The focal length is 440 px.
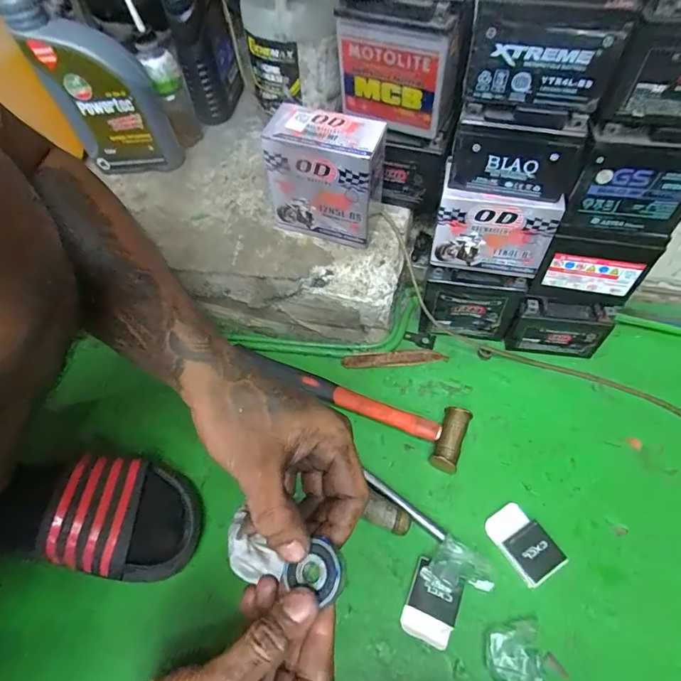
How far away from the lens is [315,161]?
46.4 cm

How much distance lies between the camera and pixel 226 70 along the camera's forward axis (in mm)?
703

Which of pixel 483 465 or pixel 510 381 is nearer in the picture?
pixel 483 465

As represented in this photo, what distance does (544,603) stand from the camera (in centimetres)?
42.3

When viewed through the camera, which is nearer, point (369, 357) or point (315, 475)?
point (315, 475)

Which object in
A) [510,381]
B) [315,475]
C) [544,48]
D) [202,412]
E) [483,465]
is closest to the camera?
[202,412]

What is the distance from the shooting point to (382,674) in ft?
1.311

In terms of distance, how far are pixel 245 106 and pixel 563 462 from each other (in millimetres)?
697

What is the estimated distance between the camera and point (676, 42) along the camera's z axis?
1.030 feet

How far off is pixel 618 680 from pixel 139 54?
0.881 m

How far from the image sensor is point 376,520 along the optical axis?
18.20 inches

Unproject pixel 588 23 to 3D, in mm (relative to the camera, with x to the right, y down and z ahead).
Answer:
(177, -226, 312)

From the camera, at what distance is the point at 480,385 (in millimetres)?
565

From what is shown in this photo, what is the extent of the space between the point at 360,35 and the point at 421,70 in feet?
0.231

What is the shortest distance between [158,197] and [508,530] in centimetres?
62.2

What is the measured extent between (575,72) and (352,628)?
0.521 m

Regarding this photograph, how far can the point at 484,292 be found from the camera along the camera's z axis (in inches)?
20.69

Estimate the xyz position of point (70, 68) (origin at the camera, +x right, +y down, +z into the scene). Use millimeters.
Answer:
(-328, -331, 533)

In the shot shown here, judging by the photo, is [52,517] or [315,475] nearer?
[315,475]

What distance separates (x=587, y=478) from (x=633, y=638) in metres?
0.152

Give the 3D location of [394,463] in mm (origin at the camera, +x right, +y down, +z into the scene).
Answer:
(63, 143, 508)

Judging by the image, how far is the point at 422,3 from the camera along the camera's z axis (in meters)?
0.381

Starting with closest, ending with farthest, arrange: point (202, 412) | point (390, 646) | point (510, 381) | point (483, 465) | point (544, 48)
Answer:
point (202, 412), point (544, 48), point (390, 646), point (483, 465), point (510, 381)
